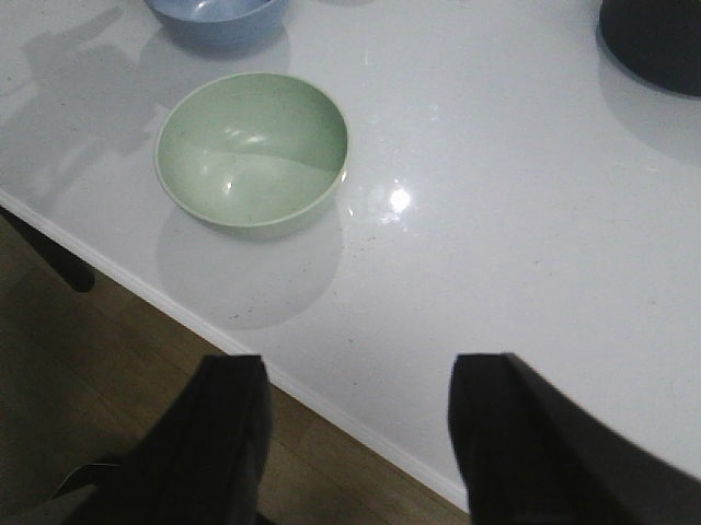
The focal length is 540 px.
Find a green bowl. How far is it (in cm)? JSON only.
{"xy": [252, 148], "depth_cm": 42.6}
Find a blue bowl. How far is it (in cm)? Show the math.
Position in the image: (225, 24)
Opposite edges: (162, 24), (279, 24)
Size in the image = 279 - 162 = 117 px
True size ~ 9.8 cm
Distance = focal length * true size / size in the image = 540 * 9.8 / 117 = 45.2 cm
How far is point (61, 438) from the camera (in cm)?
104.8
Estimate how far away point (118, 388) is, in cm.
109.1
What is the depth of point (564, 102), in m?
0.47
